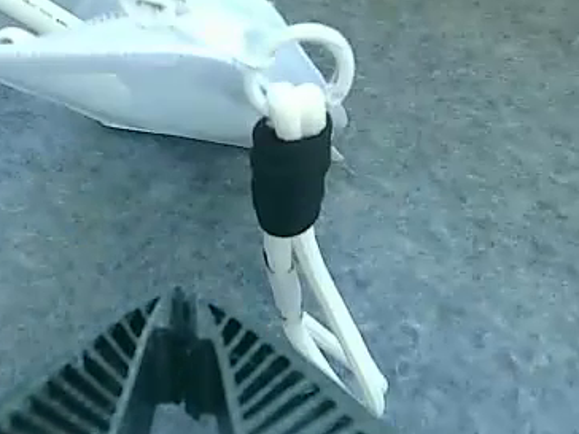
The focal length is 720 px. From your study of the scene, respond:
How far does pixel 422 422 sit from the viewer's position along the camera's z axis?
0.250 meters

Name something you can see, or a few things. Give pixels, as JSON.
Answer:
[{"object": "white cord", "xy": [322, 323]}]

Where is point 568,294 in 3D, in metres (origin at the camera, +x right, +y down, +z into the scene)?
(0.104, 0.029, 0.279)

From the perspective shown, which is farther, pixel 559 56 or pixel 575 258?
pixel 559 56

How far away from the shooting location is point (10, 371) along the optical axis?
10.48 inches

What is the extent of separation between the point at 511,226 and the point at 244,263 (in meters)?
0.110

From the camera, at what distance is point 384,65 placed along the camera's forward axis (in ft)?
1.201

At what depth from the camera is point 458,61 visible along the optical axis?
0.366 metres

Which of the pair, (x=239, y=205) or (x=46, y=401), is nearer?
(x=46, y=401)

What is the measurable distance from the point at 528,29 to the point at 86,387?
33.9 centimetres

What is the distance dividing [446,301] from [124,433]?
0.650 feet

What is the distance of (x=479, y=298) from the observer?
0.918 feet

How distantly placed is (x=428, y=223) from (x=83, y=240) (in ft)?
0.479

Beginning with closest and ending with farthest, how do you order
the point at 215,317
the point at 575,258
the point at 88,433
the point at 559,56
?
1. the point at 88,433
2. the point at 215,317
3. the point at 575,258
4. the point at 559,56

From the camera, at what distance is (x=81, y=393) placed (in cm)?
10.0

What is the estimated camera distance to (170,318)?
0.124 m

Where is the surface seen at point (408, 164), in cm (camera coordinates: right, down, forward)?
(5.3, -2.4, 32.4)

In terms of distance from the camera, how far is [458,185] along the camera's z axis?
0.315m
